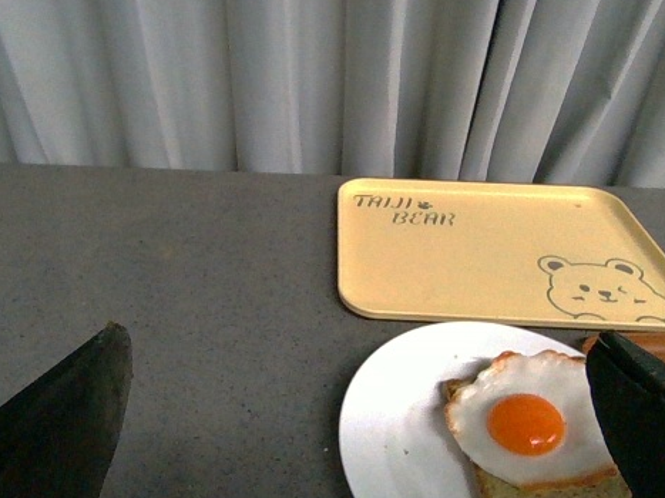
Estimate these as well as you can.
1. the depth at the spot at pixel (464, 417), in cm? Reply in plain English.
It's 36.8cm away.
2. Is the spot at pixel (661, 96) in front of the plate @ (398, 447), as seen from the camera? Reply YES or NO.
NO.
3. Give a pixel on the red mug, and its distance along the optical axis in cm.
I can't spot any red mug.
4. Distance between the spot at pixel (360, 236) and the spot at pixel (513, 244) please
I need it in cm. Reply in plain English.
approx 15.2cm
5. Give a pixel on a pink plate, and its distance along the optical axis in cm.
The camera can't see the pink plate from here.
